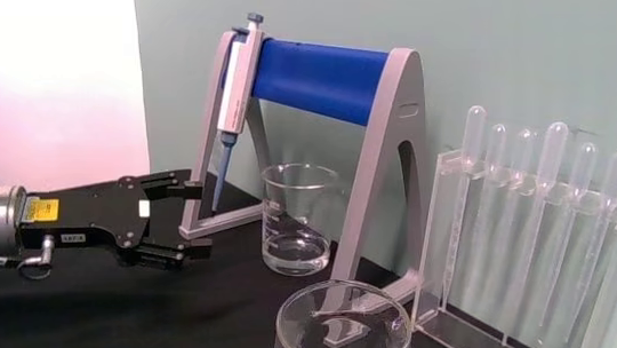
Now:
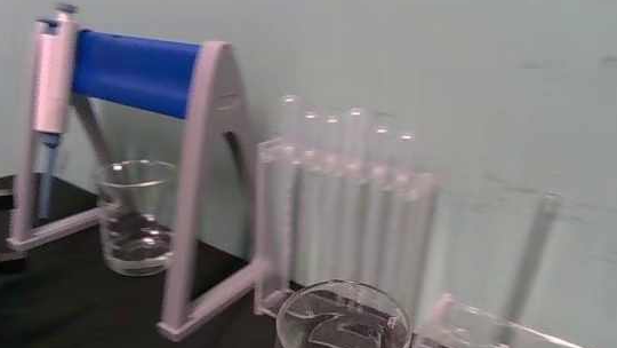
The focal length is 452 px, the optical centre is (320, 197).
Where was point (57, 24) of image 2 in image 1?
[247, 33]
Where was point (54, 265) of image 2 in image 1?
[217, 255]
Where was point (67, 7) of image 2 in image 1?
[257, 17]
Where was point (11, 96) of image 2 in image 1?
[185, 99]
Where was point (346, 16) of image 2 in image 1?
[547, 24]
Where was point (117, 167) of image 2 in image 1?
[280, 169]
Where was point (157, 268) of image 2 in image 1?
[306, 271]
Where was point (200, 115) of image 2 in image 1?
[382, 121]
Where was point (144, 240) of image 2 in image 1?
[297, 242]
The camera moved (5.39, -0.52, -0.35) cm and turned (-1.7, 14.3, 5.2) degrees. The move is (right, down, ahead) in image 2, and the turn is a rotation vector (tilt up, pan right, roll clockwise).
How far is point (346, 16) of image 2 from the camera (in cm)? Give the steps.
Same point in image 1: (547, 24)
Lens distortion: small
With the camera's turn undone = (547, 24) rotated by (1.7, -14.3, -5.2) degrees = (406, 10)
Parallax in x = 406 - 346 = 60 px
Pixels from centre = 406 - 320 = 86 px
Depth = (focal length * move right - pixels from centre * move ahead) / parallax = (452 * 5.39 - 86 * (-0.35)) / 60 = (2436.28 - (-30.1)) / 60 = 2466.38 / 60 = 41.1 cm
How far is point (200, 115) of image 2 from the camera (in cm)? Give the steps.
Same point in image 1: (382, 121)
Lens distortion: small
With the camera's turn undone = (382, 121) rotated by (1.7, -14.3, -5.2) degrees = (261, 107)
Parallax in x = 261 - 200 = 61 px
Pixels from centre = 261 - 320 = -59 px
Depth = (focal length * move right - pixels from centre * move ahead) / parallax = (452 * 5.39 - (-59) * (-0.35)) / 61 = (2436.28 - 20.65) / 61 = 2415.63 / 61 = 39.6 cm
